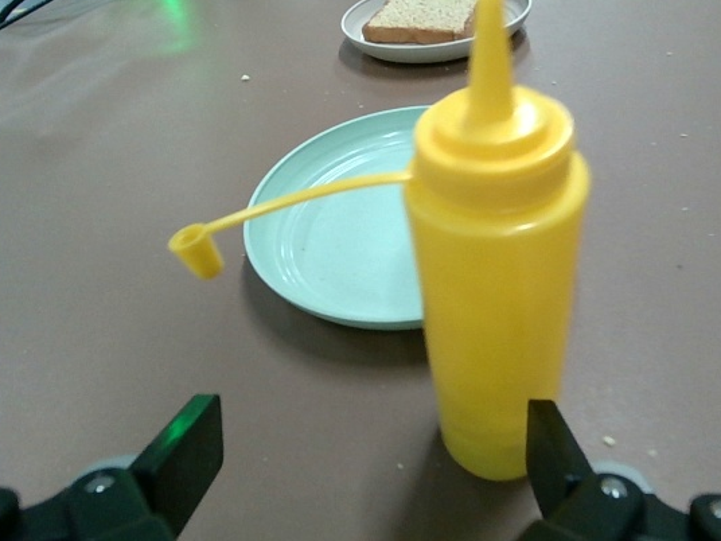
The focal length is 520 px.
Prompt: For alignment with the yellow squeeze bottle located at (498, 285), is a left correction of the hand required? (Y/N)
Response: N

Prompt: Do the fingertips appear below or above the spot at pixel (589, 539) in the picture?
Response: above

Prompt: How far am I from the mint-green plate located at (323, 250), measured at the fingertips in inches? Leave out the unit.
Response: 6.2

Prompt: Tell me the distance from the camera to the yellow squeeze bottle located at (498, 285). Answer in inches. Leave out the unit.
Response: 5.1

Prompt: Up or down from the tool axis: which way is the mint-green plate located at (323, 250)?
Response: up

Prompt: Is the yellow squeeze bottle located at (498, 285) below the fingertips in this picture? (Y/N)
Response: N

